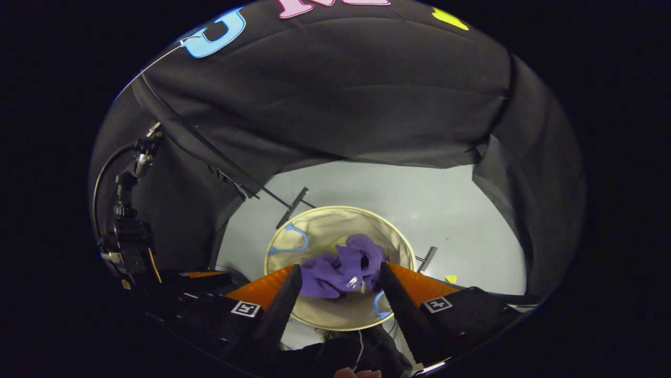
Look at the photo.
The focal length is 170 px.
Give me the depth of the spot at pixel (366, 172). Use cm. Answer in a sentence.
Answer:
Along the camera's viewing axis, the spot at pixel (366, 172) is 99.9 cm out.
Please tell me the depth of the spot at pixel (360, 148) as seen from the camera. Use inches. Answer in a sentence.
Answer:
Measured from the camera, the spot at pixel (360, 148) is 33.3 in away.
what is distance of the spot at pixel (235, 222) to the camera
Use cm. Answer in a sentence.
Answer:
The camera is separated from the spot at pixel (235, 222) by 110.8 cm.
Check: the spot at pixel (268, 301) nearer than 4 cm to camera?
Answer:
No
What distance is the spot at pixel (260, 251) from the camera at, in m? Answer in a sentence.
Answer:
The estimated depth of the spot at pixel (260, 251) from the camera is 0.929 m.
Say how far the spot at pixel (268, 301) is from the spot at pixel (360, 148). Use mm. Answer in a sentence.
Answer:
The spot at pixel (268, 301) and the spot at pixel (360, 148) sit about 859 mm from each other.
